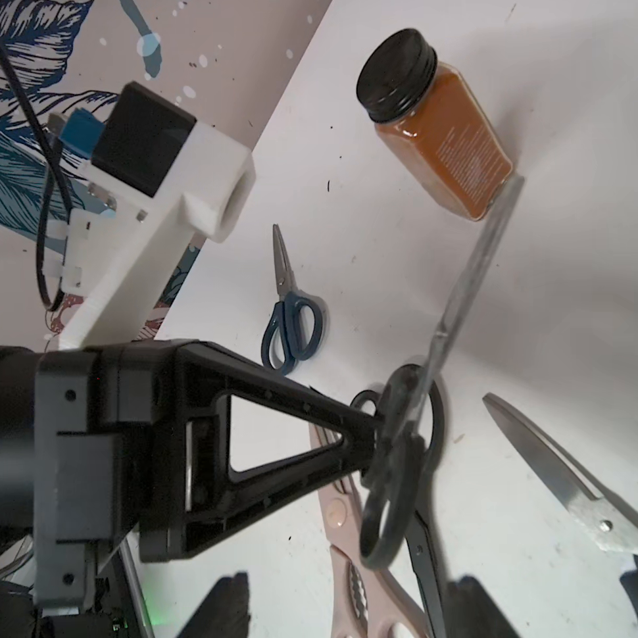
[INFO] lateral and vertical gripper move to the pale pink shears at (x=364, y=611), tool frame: 1.3 centimeters right, then 15.1 centimeters down
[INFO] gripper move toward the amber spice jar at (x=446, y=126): 5.5 centimeters right, then 8.0 centimeters up, then 19.6 centimeters forward
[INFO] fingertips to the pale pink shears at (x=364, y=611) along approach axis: 10.0 centimeters
